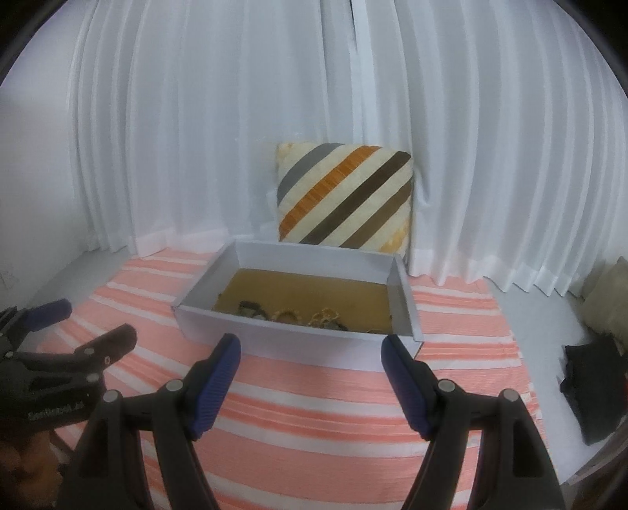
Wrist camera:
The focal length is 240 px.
nearest to cam (the spot at [214, 115]|the spot at [316, 397]): The spot at [316, 397].
depth of the box @ [294, 337]: 405 millimetres.
real distance the spot at [262, 437] to the cloth @ [314, 412]: 99 millimetres.
the spot at [318, 437] depth: 322 millimetres.
